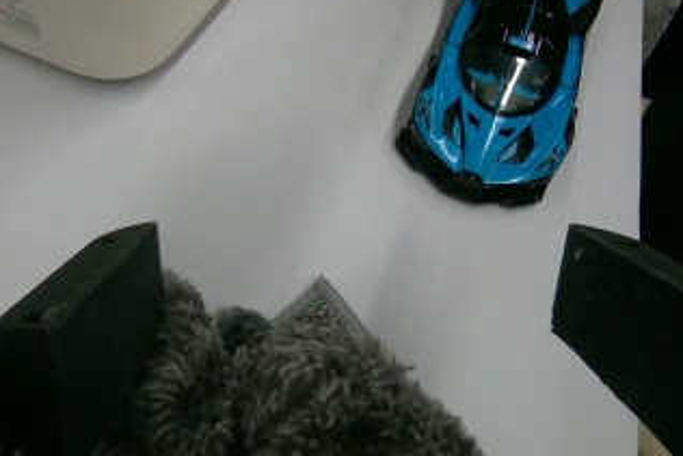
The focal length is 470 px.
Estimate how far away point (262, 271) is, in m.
0.182
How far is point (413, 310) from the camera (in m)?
0.180
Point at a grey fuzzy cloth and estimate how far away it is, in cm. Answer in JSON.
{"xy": [277, 396], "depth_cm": 8.5}
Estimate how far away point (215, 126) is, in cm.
21.1
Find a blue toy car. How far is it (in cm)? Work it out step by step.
Pixel: (485, 139)
Opposite edges: (442, 40), (576, 97)
Size in pixels = √((576 − 442)² + (97 − 40)²) = 146 px
Actual size ≈ 6.4 cm
Depth = focal length × actual size / size in pixels = 470 × 6.4 / 146 = 20.6 cm
